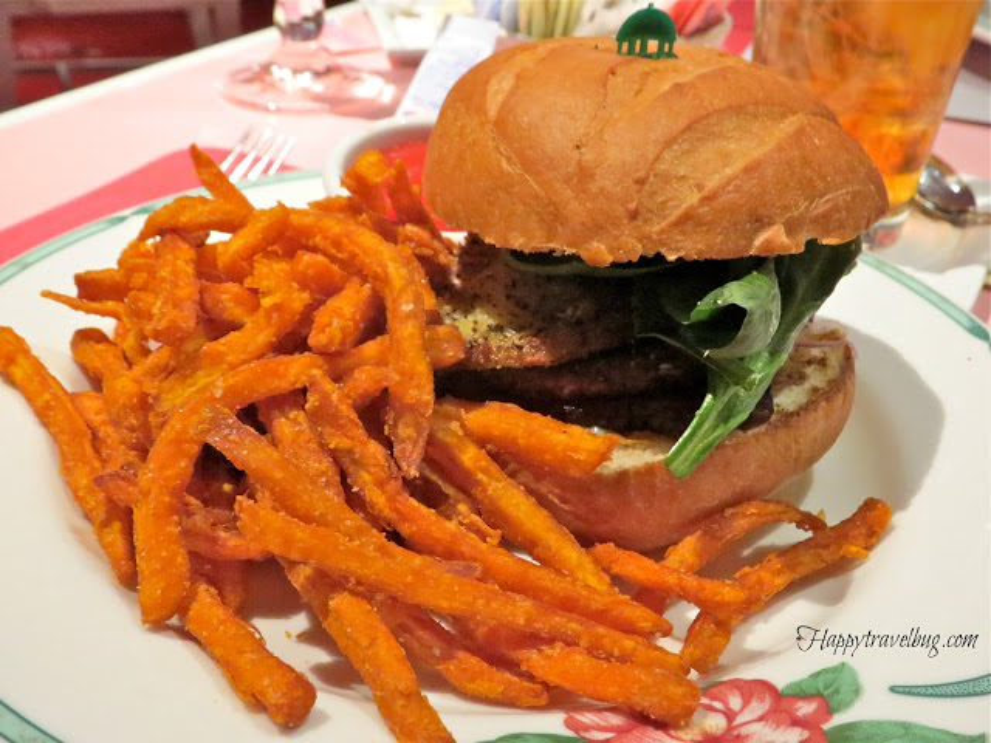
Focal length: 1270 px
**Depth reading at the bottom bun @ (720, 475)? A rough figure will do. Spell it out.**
twelve inches

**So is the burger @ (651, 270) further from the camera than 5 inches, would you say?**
yes

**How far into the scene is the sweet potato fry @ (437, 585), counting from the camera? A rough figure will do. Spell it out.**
ten inches

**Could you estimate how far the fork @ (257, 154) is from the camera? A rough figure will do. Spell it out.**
nineteen inches

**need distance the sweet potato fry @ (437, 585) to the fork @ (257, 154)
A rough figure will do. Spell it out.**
eleven inches

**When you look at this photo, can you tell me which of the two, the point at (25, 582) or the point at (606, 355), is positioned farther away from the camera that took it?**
the point at (606, 355)

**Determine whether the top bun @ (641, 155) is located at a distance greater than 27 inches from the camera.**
no

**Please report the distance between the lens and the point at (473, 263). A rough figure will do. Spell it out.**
thirteen inches

